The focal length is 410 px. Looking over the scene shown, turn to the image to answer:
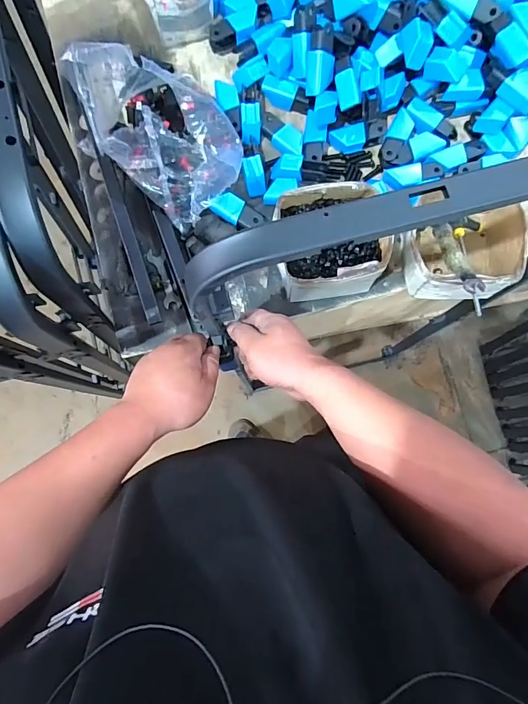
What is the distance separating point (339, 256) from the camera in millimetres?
606

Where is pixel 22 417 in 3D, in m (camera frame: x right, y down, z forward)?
(-0.811, 0.221, 1.375)

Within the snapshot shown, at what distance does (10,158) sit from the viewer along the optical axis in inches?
13.41

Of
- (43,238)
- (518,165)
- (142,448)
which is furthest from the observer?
(142,448)

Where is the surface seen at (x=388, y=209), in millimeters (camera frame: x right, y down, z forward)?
(95, -109, 318)

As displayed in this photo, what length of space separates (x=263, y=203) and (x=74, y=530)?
0.503 meters

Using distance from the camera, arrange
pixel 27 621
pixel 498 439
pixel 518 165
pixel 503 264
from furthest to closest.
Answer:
pixel 498 439 > pixel 503 264 > pixel 518 165 > pixel 27 621

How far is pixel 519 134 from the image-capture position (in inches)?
25.32

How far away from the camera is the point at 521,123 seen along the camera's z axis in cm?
64.4

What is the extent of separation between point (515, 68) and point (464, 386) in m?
0.982

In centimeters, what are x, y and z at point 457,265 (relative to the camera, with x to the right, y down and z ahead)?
(25.5, -11.4, 55.0)

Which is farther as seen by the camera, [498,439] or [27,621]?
[498,439]

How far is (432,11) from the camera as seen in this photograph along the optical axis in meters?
0.584

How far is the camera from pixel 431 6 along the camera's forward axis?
0.581 m

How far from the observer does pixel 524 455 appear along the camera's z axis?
1324 mm

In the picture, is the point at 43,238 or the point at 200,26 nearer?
the point at 43,238

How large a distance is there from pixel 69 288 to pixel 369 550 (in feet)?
1.233

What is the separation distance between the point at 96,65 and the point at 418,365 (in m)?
1.166

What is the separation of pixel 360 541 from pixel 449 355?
1238mm

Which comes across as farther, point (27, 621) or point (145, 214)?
point (145, 214)

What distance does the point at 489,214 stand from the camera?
640 millimetres

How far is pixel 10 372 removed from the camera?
48.1cm

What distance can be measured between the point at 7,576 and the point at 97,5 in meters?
0.825
